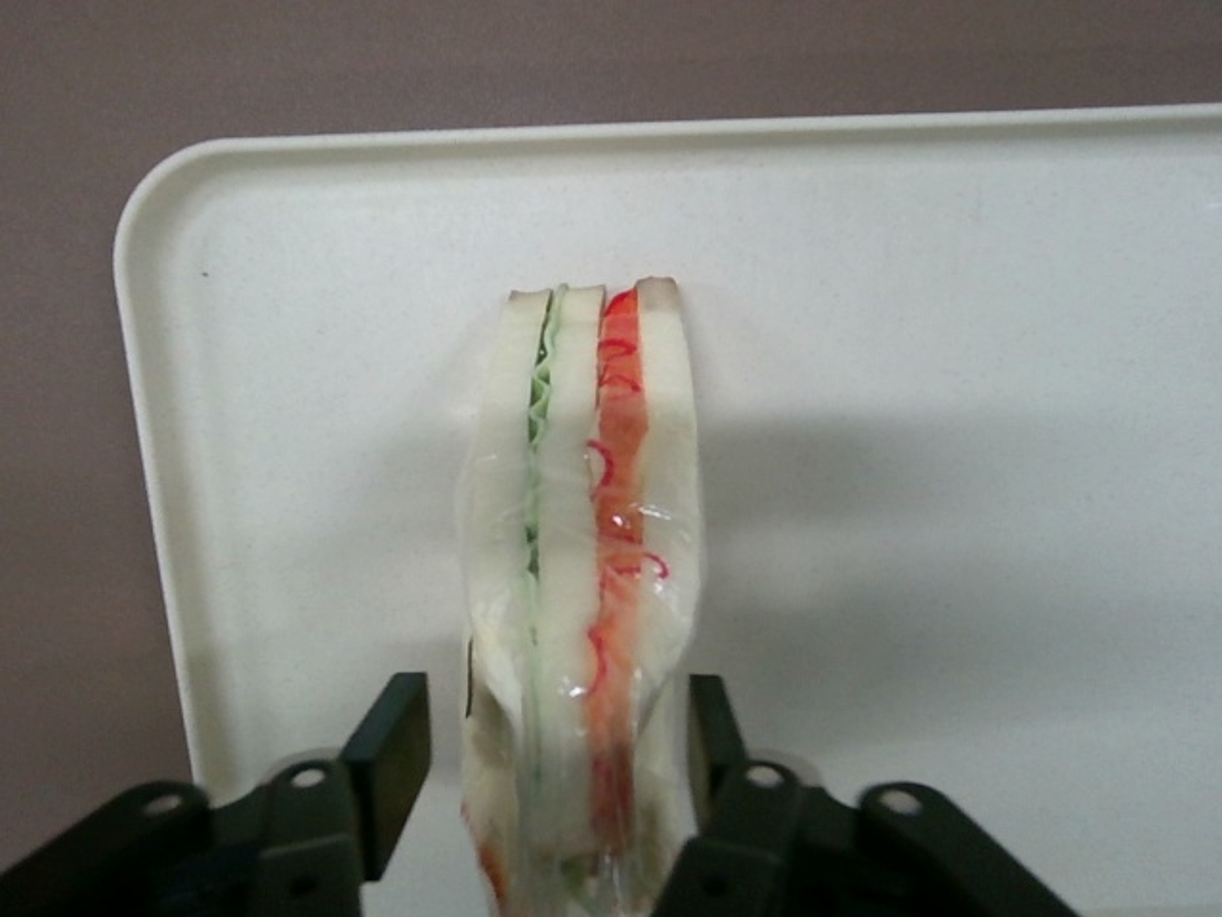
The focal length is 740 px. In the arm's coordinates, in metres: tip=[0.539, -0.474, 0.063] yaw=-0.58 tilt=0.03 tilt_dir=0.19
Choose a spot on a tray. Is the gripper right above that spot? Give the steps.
Tray: pixel (957, 316)
Going straight down, the gripper lands at: (561, 705)
Gap right in the picture ≈ 0.111 m
Gap up in the picture ≈ 0.087 m
Picture right, in the arm's axes = (cos(yaw), sin(yaw)) = (cos(-0.58), sin(-0.58)) = (0.836, -0.548)
Picture up, in the arm's axes = (-sin(yaw), cos(yaw)) = (0.548, 0.836)
Move = gap right * picture right + gap up * picture up = 0.111 * (0.836, -0.548) + 0.087 * (0.548, 0.836) = (0.140, 0.012) m
Target = tip + move = (0.539, -0.474) + (0.140, 0.012) = (0.679, -0.462) m
Distance to move = sqrt(0.140^2 + 0.012^2) = 0.141 m
Lined up (within 0.02 m)? 0.141 >= 0.02, so no
